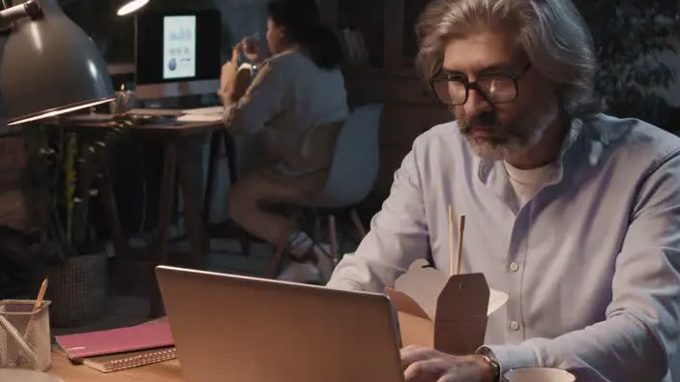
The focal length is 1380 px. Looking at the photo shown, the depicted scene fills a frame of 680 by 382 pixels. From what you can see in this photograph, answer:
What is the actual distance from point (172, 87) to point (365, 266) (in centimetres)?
381

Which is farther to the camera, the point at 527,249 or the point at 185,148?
the point at 185,148

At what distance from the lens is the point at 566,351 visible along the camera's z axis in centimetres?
194

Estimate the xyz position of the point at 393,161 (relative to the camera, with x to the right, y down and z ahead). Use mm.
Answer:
(289, -158, 7526)

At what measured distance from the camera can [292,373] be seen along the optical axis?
1642 millimetres

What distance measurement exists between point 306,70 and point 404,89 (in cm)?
181

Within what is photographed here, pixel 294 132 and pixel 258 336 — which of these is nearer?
pixel 258 336

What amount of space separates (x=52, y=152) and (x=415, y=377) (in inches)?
150

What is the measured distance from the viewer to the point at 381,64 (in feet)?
24.7

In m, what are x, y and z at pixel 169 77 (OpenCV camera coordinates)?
(-0.74, -0.49, 5.98)

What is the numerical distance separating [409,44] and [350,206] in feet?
6.00

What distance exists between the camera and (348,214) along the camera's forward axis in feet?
21.3

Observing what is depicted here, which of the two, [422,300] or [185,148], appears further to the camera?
[185,148]

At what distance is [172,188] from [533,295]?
339 cm

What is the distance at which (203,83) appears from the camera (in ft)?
20.2

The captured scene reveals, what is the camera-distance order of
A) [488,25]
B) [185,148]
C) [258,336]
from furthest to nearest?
[185,148], [488,25], [258,336]

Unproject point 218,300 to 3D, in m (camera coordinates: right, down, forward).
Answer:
(-0.15, 0.13, 1.65)

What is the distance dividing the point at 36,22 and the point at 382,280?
81 centimetres

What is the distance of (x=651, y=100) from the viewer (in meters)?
6.42

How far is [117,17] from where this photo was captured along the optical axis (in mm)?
6172

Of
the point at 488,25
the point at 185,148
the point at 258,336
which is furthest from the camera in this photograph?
the point at 185,148

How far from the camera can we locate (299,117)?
221 inches

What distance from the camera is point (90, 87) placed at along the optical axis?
1.76m
